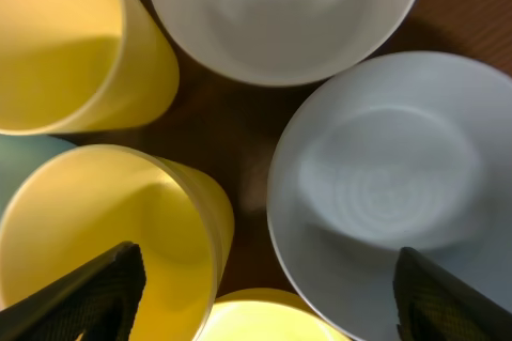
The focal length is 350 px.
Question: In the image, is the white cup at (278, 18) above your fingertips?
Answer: Yes

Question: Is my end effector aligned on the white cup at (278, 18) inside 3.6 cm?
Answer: No

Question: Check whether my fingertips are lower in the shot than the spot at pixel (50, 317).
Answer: No

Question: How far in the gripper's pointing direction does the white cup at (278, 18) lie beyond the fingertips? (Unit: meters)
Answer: 0.127 m

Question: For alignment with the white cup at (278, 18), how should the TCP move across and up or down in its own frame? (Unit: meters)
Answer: 0.007 m right / 0.056 m up

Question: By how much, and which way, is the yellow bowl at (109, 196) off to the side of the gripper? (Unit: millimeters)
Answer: 71 mm left

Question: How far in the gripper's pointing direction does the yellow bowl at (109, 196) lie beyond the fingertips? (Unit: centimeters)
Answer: 6.3 cm

